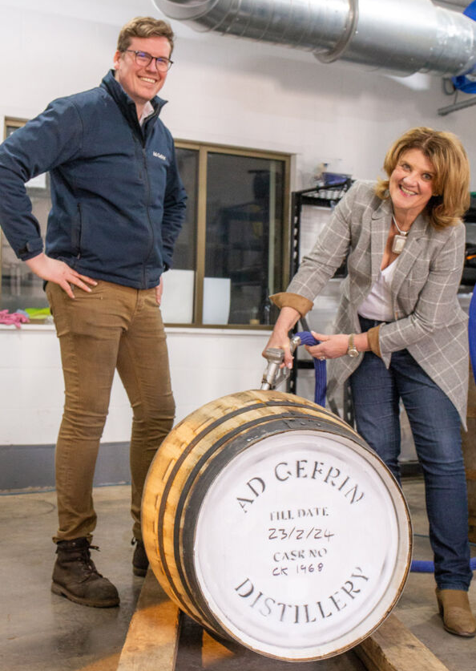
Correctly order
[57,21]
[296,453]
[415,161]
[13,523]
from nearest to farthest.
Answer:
1. [296,453]
2. [415,161]
3. [13,523]
4. [57,21]

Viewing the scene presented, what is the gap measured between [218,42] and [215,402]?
11.8 ft

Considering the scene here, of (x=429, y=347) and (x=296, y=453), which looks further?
(x=429, y=347)

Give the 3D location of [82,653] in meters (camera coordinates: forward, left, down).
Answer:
(1.86, 0.41, 0.84)

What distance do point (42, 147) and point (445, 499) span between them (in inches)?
62.2

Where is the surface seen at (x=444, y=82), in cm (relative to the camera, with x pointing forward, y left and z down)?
(546, -158, -194)

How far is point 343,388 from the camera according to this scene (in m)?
4.90

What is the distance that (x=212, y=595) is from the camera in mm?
1483

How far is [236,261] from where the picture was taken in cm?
503

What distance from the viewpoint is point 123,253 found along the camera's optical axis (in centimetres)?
218

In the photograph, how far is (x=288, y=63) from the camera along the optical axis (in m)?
4.96

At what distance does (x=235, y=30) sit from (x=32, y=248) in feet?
8.31

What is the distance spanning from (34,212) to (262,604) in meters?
3.36

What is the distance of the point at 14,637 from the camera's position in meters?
1.96

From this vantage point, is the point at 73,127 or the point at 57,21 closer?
the point at 73,127

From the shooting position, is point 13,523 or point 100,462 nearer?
point 13,523

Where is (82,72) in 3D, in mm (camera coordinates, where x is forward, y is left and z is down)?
(4332, 947, -1596)

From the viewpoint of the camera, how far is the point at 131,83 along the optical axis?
7.10ft

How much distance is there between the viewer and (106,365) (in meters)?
2.18

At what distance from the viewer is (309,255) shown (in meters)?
2.28

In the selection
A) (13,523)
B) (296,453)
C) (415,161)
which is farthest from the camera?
(13,523)

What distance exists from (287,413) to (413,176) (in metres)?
0.87

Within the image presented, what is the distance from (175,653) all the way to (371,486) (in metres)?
0.60
